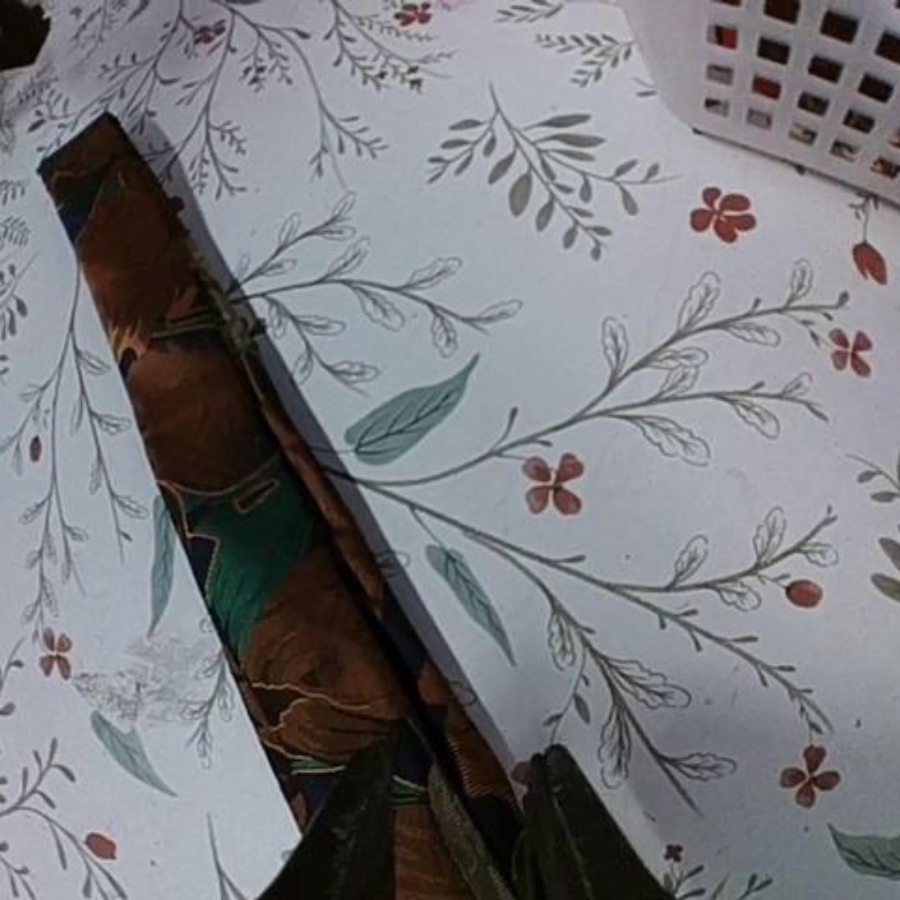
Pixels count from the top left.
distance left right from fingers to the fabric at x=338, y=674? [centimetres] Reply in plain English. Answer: Laterally, the fabric at x=338, y=674 lies away from the gripper tips by 2.3 cm left.
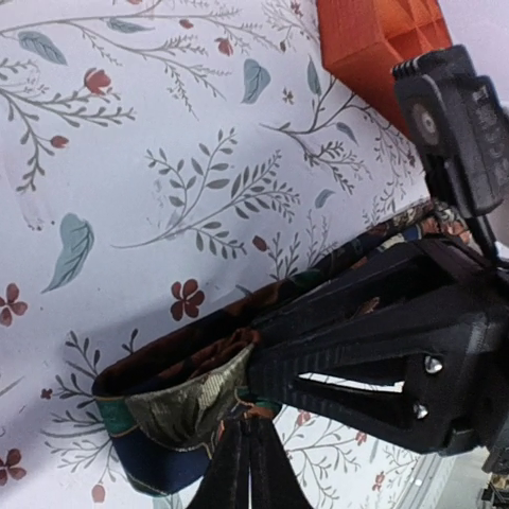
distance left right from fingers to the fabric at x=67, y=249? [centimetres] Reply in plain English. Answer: Laterally, the fabric at x=67, y=249 lies away from the gripper tips by 6.1 cm left.
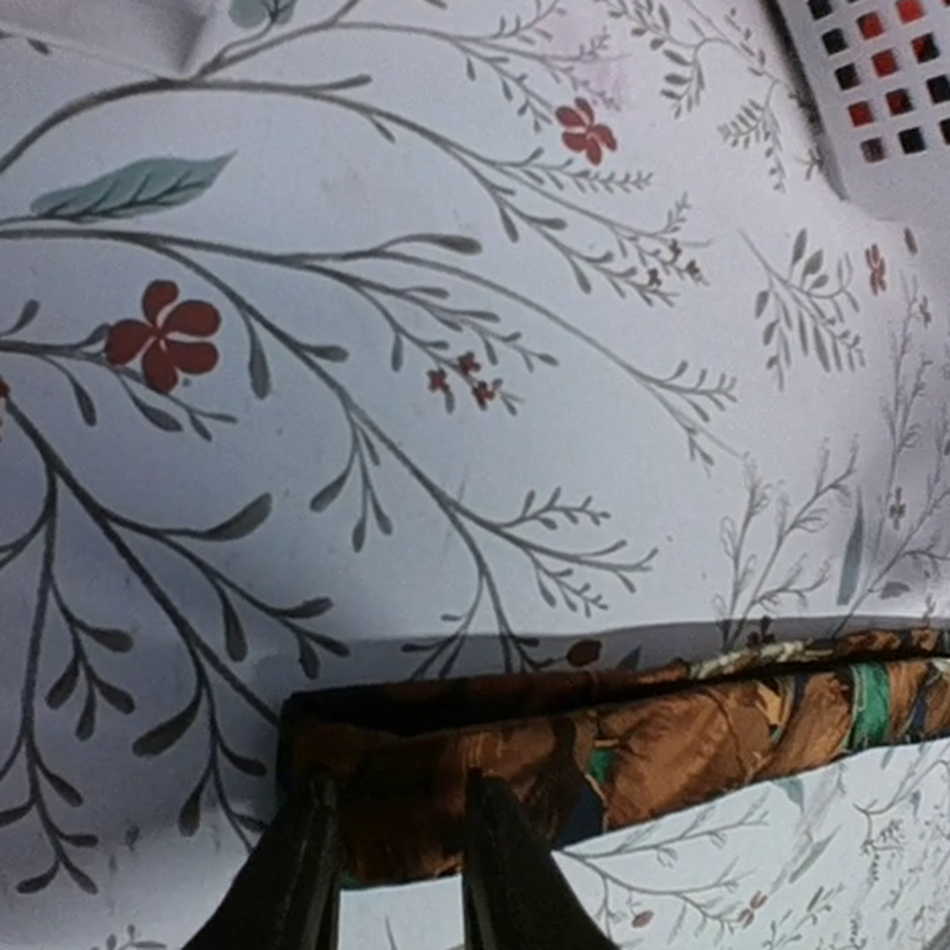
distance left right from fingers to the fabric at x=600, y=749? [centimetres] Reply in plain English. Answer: Laterally, the fabric at x=600, y=749 lies away from the gripper tips by 3.3 cm right.
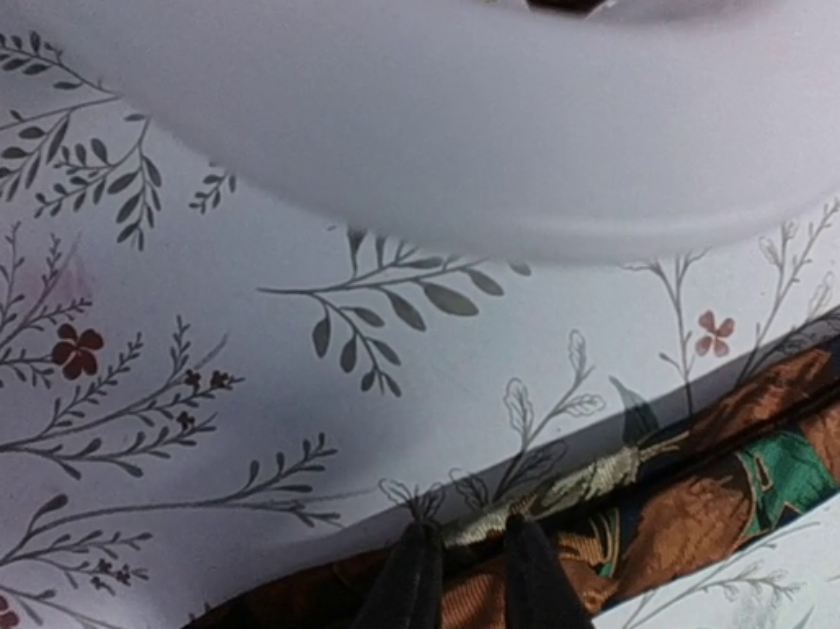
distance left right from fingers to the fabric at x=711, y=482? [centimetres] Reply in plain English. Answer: Laterally, the fabric at x=711, y=482 lies away from the gripper tips by 6.1 cm right.
